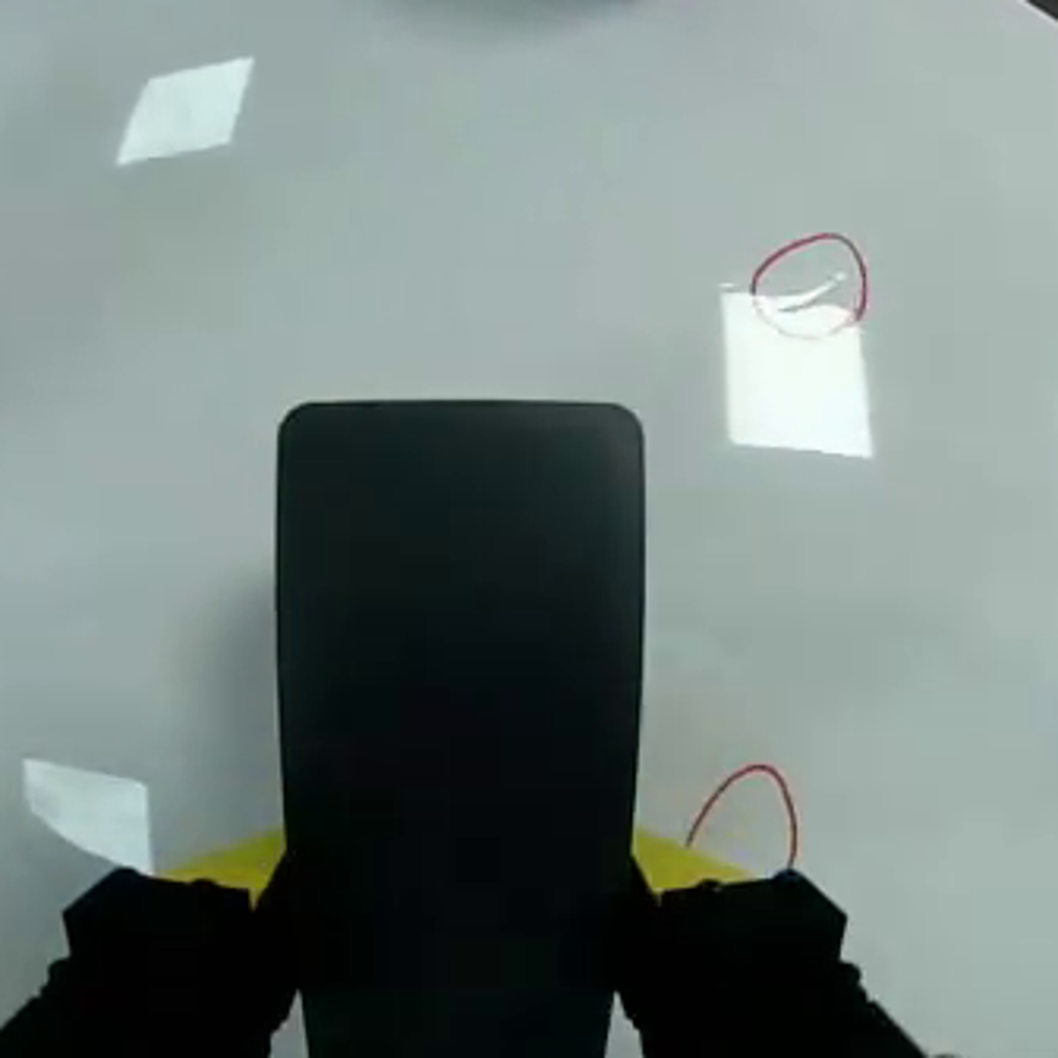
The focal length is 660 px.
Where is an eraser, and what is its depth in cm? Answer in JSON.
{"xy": [458, 713], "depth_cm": 8.6}
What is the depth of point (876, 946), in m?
0.144
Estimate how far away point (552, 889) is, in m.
0.087
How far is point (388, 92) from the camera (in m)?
0.164
